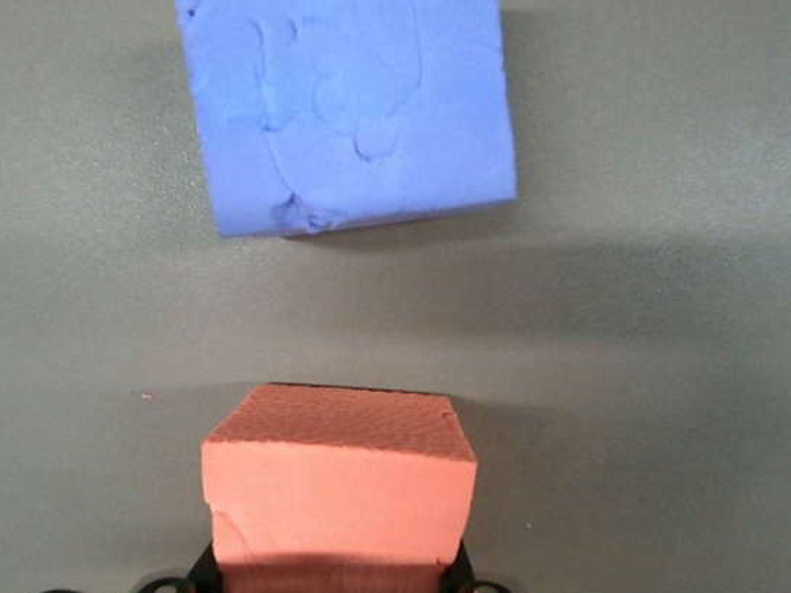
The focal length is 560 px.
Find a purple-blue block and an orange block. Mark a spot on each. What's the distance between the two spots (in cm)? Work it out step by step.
Purple-blue block: pixel (347, 112), depth ≈ 10.8 cm
Orange block: pixel (340, 488), depth ≈ 12.4 cm
Gap in the image plane ≈ 7.7 cm
Depth gap = 12.4 - 10.8 = 1.6 cm
Straight-line distance = √(gap in the image plane² + depth gap²) = √(7.7² + 1.6²) = 7.9 cm
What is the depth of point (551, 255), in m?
0.170
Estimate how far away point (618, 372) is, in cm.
17.6
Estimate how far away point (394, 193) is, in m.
0.112
